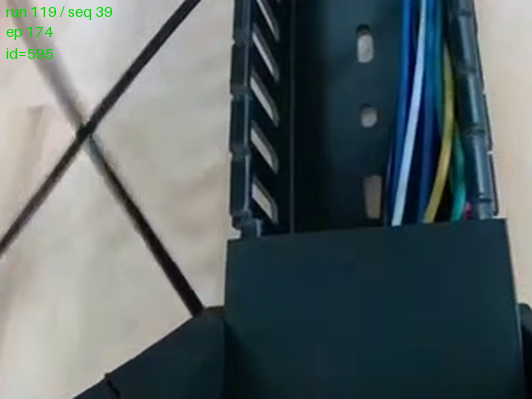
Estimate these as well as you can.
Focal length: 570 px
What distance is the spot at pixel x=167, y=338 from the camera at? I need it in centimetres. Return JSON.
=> {"result_cm": 9.0}
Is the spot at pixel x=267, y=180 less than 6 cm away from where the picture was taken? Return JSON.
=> {"result": false}
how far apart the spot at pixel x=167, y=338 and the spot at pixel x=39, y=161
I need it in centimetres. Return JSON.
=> {"result_cm": 11.9}
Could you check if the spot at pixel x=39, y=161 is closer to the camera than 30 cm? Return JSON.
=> {"result": true}
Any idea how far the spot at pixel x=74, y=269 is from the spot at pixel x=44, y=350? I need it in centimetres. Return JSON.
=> {"result_cm": 2.3}
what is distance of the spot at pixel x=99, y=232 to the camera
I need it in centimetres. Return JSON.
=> {"result_cm": 17.2}
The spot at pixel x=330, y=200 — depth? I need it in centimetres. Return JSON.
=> {"result_cm": 12.1}
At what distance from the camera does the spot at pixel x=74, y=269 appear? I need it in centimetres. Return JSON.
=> {"result_cm": 16.9}
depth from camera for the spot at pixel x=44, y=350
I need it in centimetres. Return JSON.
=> {"result_cm": 16.1}
